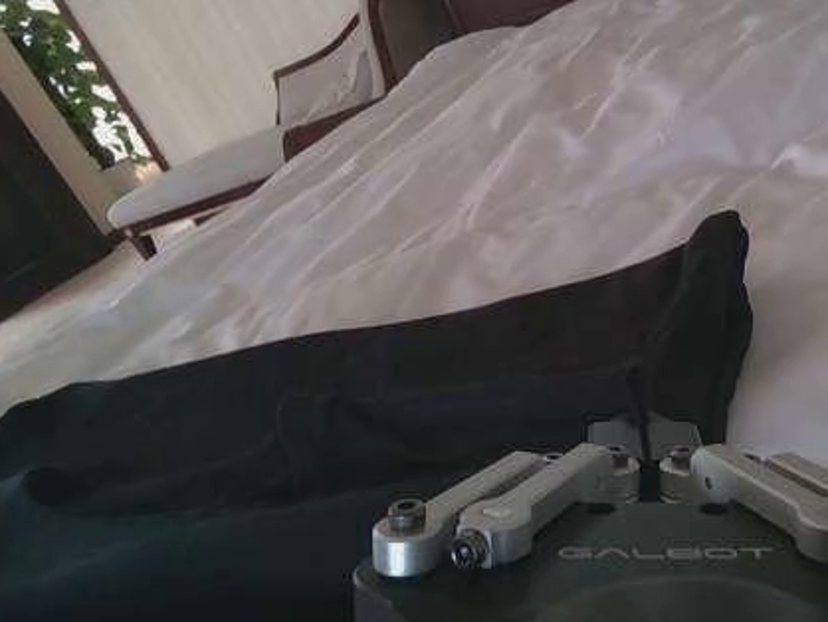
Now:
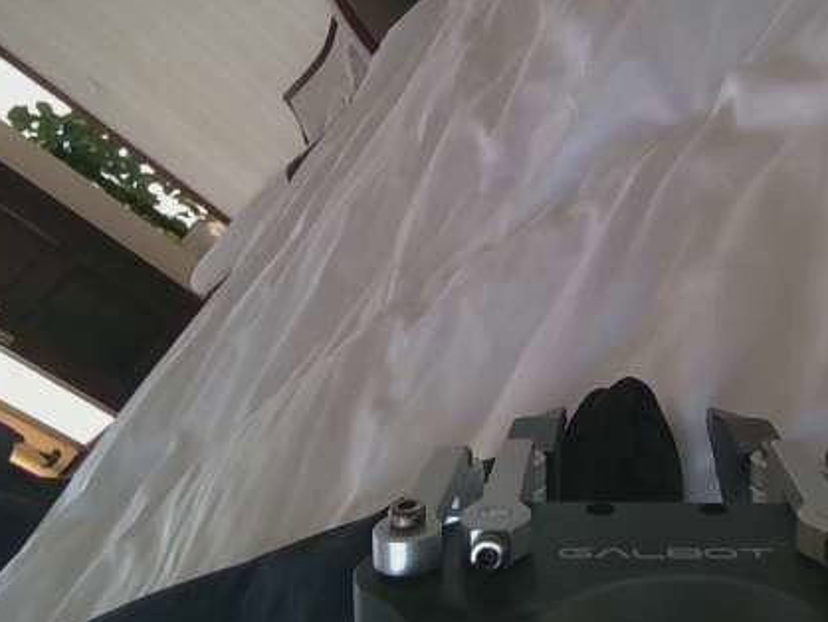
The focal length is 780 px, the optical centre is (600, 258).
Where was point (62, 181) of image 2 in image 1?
[10, 70]
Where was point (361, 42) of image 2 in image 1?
[376, 51]
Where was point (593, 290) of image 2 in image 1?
[679, 238]
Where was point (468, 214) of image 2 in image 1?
[553, 185]
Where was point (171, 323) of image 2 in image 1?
[62, 246]
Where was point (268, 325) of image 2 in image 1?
[325, 227]
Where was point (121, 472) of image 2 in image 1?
[152, 303]
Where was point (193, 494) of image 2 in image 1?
[260, 320]
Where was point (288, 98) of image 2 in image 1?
[277, 76]
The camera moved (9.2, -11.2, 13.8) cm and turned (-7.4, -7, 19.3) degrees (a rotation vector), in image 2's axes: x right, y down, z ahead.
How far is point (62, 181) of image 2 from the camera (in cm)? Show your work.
In image 1: (10, 70)
Lens distortion: small
Without the rotation = (10, 70) rotated by (7.4, 7, -19.3) degrees = (93, 163)
Disparity in x = 93 − 62 = 31 px
Pixels from centre = 93 − 600 = -507 px
Depth = (focal length × move right − pixels from centre × move ahead) ÷ disparity = (780 × 9.2 − (-507) × 13.8) ÷ 31 = (7176 − (-6996.6)) ÷ 31 = 14172.6 ÷ 31 = 457.2 cm
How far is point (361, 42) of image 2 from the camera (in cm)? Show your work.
In image 1: (376, 51)
Lens distortion: small
Without the rotation = (376, 51) rotated by (7.4, 7, -19.3) degrees = (396, 21)
Disparity in x = 396 − 361 = 35 px
Pixels from centre = 396 − 600 = -204 px
Depth = (focal length × move right − pixels from centre × move ahead) ÷ disparity = (780 × 9.2 − (-204) × 13.8) ÷ 35 = (7176 − (-2815.2)) ÷ 35 = 9991.2 ÷ 35 = 285.5 cm
